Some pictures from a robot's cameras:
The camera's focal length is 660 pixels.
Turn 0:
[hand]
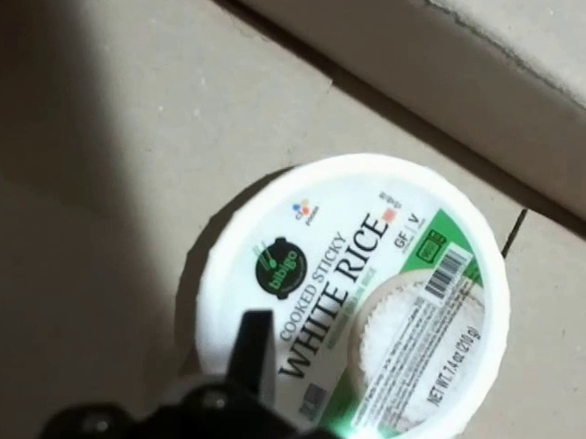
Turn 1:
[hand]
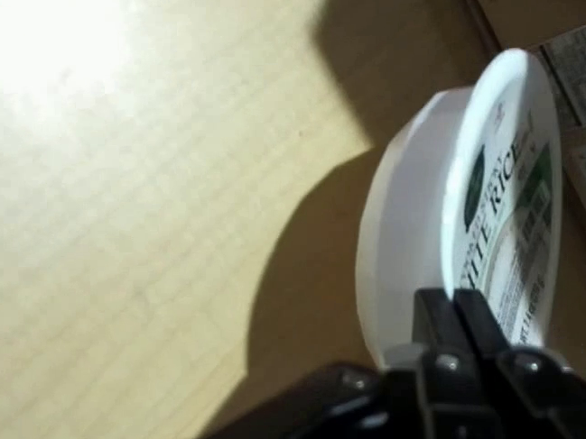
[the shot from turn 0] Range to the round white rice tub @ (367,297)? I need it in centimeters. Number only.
28.3
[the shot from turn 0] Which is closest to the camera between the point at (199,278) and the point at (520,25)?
point at (520,25)
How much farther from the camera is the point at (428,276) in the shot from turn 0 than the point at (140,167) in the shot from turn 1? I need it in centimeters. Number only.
7.3
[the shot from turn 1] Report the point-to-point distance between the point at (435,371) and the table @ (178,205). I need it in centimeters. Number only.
12.0
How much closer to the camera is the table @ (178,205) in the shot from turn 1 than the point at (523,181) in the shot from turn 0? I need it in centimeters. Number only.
10.5
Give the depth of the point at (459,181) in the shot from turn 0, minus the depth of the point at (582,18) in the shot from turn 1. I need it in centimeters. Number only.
7.9
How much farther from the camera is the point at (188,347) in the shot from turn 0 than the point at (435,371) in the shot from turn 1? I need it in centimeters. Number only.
16.4
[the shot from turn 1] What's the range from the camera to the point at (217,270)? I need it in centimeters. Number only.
22.4
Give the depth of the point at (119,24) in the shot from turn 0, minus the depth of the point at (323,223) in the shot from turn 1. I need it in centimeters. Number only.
3.8
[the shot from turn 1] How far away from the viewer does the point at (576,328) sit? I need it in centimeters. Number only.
30.3
